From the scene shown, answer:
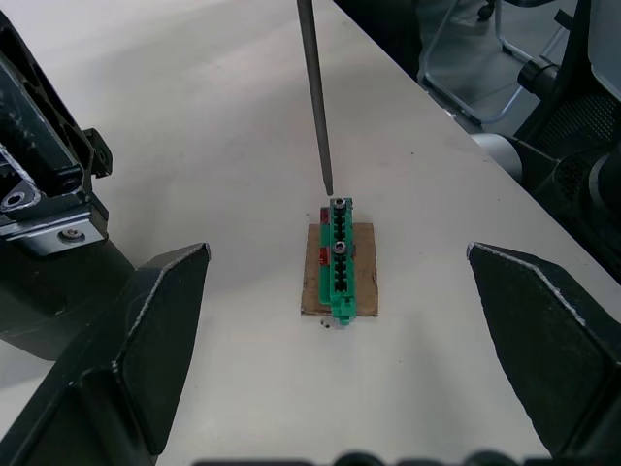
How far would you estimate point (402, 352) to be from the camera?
12.9 centimetres

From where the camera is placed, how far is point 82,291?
0.121 meters

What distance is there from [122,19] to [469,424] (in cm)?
34.9

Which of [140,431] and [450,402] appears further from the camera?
[450,402]

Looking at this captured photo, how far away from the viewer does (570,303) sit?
2.61 inches

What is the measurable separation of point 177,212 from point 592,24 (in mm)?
217

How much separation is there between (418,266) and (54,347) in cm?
13.3

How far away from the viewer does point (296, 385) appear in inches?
4.98

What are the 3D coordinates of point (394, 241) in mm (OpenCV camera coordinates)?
(34, 5, 156)

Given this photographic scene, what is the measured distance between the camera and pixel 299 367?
0.427 ft

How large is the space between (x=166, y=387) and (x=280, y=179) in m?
0.123

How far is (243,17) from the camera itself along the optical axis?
0.935 ft

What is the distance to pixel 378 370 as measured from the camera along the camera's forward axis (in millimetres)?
127

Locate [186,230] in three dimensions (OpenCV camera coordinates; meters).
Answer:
(-0.054, 0.001, 0.169)

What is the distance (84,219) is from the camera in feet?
0.316

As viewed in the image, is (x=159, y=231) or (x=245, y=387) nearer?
(x=245, y=387)

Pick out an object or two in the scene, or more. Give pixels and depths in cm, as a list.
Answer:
- small green block [338, 270]: 13.8 cm
